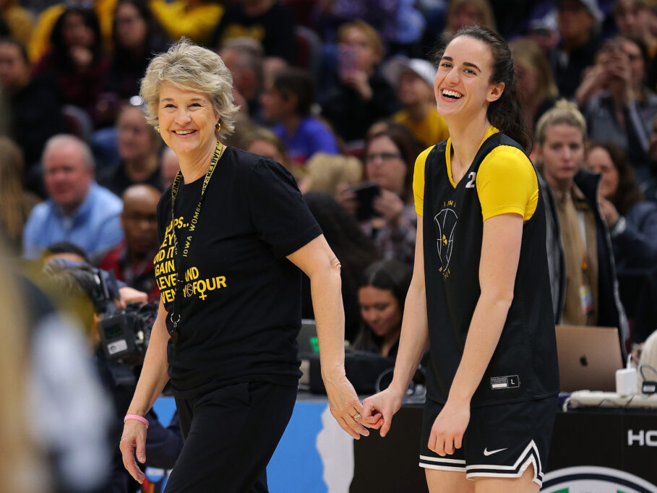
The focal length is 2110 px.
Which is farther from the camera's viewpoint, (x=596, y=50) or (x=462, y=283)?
(x=596, y=50)

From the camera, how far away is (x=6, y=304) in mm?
2219

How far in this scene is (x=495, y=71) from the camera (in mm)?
6094

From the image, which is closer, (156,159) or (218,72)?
(218,72)

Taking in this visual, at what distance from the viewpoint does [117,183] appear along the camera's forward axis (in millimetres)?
16985

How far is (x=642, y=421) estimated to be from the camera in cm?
785

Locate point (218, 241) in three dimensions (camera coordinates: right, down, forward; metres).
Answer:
(-0.32, -0.01, 6.23)

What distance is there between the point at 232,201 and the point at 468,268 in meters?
0.80

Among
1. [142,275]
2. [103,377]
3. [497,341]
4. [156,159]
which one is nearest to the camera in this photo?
[497,341]

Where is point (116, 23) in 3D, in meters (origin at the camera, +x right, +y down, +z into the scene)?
(-2.02, -2.12, 20.09)

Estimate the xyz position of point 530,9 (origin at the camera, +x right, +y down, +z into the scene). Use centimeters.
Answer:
(196, -230, 2045)

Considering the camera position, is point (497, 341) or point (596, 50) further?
point (596, 50)

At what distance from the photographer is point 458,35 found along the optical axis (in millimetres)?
6238

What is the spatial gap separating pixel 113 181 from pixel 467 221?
37.2 ft

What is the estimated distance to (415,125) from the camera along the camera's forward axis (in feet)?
54.6

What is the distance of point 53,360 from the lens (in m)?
2.64

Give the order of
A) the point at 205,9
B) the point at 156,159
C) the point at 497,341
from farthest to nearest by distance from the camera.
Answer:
the point at 205,9
the point at 156,159
the point at 497,341

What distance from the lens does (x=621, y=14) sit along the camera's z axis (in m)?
17.4

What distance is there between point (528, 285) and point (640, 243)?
6.55 metres

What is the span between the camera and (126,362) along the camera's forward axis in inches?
336

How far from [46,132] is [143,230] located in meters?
5.33

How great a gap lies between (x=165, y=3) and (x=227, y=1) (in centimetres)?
82

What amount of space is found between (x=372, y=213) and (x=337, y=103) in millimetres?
5028
